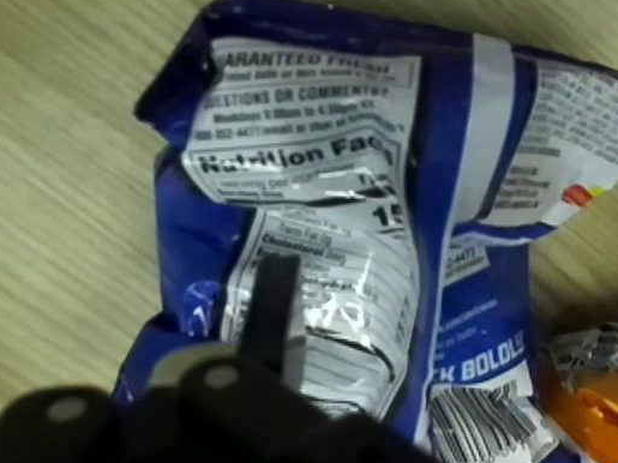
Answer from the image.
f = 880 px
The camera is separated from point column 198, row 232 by 20.8 cm.
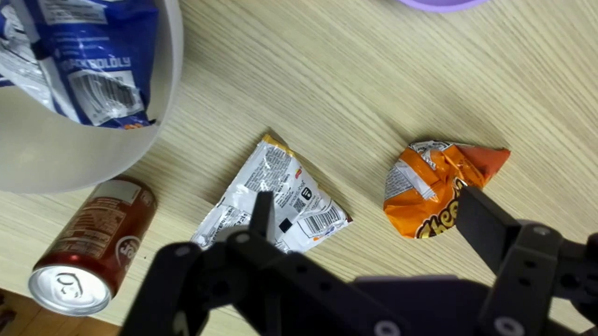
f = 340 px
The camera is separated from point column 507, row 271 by 8.5 cm.
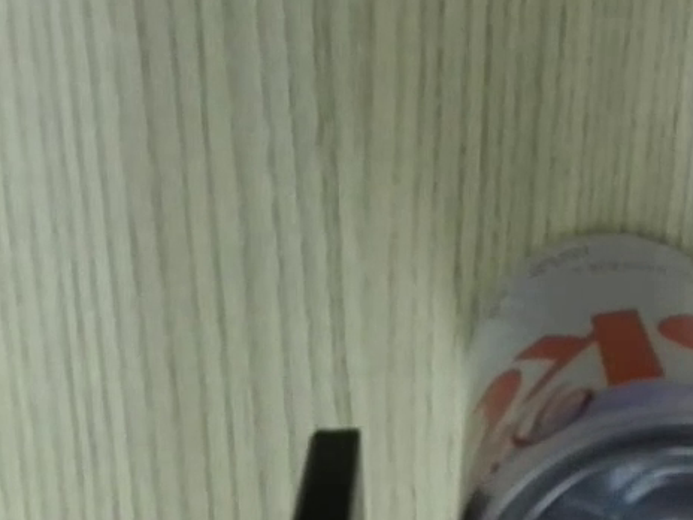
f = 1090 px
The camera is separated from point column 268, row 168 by 23.0 cm.
